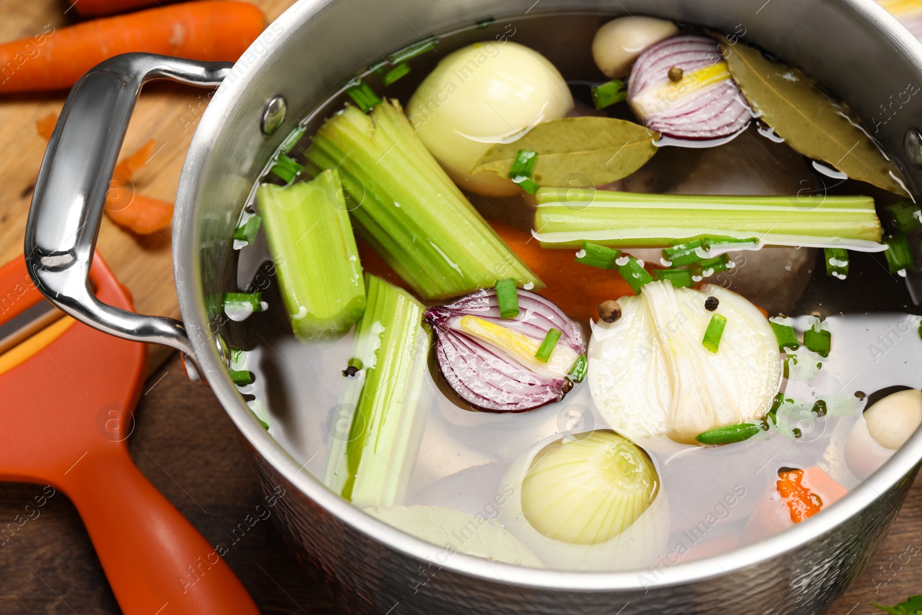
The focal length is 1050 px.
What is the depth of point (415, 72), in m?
0.415
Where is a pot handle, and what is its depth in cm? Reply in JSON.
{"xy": [89, 186], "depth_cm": 30.8}
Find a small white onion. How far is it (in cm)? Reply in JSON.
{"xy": [586, 501], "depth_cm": 32.5}
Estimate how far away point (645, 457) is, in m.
0.340
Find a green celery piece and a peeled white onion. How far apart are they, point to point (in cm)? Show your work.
Green celery piece: pixel (701, 218), depth: about 37.5 cm
Peeled white onion: pixel (679, 365), depth: about 34.3 cm
Gap in the image plane: about 5.2 cm
Depth gap = 37.5 - 34.3 = 3.2 cm
Distance = sqrt(gap in the image plane^2 + depth gap^2) = sqrt(5.2^2 + 3.2^2) = 6.1 cm
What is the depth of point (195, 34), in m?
0.493
